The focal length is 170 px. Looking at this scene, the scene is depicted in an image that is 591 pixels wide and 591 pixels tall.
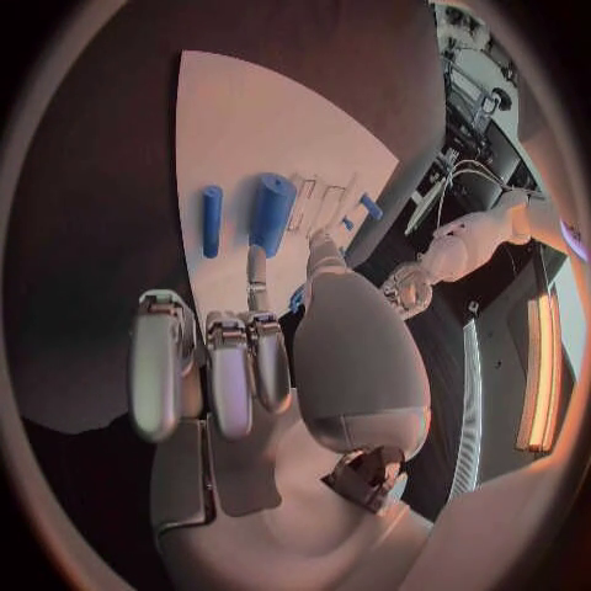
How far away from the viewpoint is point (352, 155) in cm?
18.1

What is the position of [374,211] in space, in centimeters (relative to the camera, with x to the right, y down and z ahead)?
(14.1, -11.2, 24.7)

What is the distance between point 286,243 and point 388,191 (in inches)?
12.77

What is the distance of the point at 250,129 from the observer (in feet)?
0.312

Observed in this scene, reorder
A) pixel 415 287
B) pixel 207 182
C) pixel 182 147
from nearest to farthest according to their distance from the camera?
pixel 182 147, pixel 207 182, pixel 415 287

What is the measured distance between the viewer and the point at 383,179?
0.281m

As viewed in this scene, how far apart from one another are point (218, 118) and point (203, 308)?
17.2 cm

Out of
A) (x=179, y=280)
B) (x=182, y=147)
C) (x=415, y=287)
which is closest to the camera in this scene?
(x=182, y=147)

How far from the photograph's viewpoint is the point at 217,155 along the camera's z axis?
0.307 feet

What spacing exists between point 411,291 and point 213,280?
0.404 m

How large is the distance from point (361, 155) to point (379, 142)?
0.152ft

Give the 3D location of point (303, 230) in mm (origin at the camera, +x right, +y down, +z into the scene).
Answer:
(15, -65, 207)

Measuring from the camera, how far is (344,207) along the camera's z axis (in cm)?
25.2

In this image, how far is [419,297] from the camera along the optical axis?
1.039ft

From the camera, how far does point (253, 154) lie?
111mm

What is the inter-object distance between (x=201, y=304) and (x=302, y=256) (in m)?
0.175

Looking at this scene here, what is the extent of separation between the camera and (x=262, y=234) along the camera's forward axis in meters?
0.143

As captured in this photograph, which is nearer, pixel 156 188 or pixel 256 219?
pixel 156 188

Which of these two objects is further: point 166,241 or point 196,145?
point 166,241

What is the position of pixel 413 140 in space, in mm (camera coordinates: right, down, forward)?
(267, -269, 246)

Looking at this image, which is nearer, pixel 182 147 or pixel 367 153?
pixel 182 147

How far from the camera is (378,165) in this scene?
0.233 m

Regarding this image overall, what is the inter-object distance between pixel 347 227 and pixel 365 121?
0.144 metres
